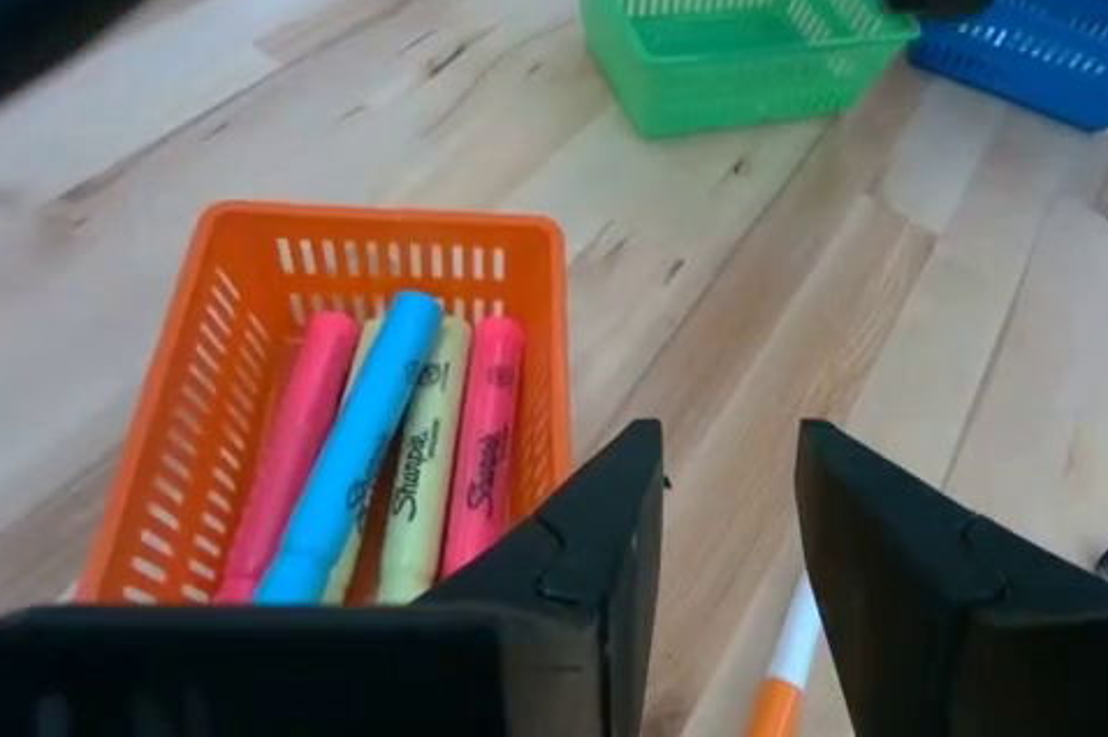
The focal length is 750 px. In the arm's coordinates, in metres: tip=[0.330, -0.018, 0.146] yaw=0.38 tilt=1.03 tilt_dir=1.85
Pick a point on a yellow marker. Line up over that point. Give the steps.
Yellow marker: pixel (425, 448)
Spot straight below the gripper: (615, 698)
Error right in the image ≈ -0.067 m
Error up in the image ≈ 0.067 m
Image right, in the arm's axes = (cos(yaw), sin(yaw)) = (cos(0.38), sin(0.38)) = (0.929, 0.371)
Image up, in the arm's axes = (-sin(yaw), cos(yaw)) = (-0.371, 0.929)
Move = error right × image right + error up × image up = -0.067 × (0.929, 0.371) + 0.067 × (-0.371, 0.929) = (-0.087, 0.037) m
Goal = tip + move = (0.330, -0.018) + (-0.087, 0.037) = (0.243, 0.019) m
Distance to move = √((-0.087)² + 0.037²) = 0.095 m
Lined up before the move (within 0.02 m)? 0.095 ≥ 0.02, so no
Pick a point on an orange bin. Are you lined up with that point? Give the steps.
Orange bin: pixel (286, 260)
Spot straight below the gripper: (615, 698)
Error right in the image ≈ -0.121 m
Error up in the image ≈ 0.120 m
Image right, in the arm's axes = (cos(yaw), sin(yaw)) = (cos(0.38), sin(0.38)) = (0.929, 0.371)
Image up, in the arm's axes = (-sin(yaw), cos(yaw)) = (-0.371, 0.929)
Move = error right × image right + error up × image up = -0.121 × (0.929, 0.371) + 0.120 × (-0.371, 0.929) = (-0.157, 0.067) m
Goal = tip + move = (0.330, -0.018) + (-0.157, 0.067) = (0.173, 0.049) m
Distance to move = √((-0.157)² + 0.067²) = 0.171 m
Lined up (within 0.02 m)? 0.171 ≥ 0.02, so no
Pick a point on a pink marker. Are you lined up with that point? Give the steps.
Pink marker: pixel (323, 362)
Spot straight below the gripper: (615, 698)
Error right in the image ≈ -0.106 m
Error up in the image ≈ 0.094 m
Image right, in the arm's axes = (cos(yaw), sin(yaw)) = (cos(0.38), sin(0.38)) = (0.929, 0.371)
Image up, in the arm's axes = (-sin(yaw), cos(yaw)) = (-0.371, 0.929)
Move = error right × image right + error up × image up = -0.106 × (0.929, 0.371) + 0.094 × (-0.371, 0.929) = (-0.133, 0.048) m
Goal = tip + move = (0.330, -0.018) + (-0.133, 0.048) = (0.197, 0.030) m
Distance to move = √((-0.133)² + 0.048²) = 0.141 m
Lined up (within 0.02 m)? 0.141 ≥ 0.02, so no
